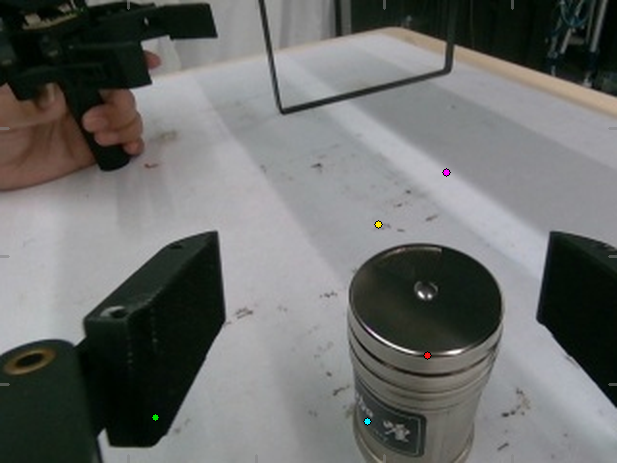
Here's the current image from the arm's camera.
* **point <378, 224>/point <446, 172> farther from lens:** Point <446, 172>
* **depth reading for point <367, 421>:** 0.13 m
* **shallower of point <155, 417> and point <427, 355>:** Point <155, 417>
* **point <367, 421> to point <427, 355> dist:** 0.05 m
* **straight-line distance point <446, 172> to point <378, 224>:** 0.08 m
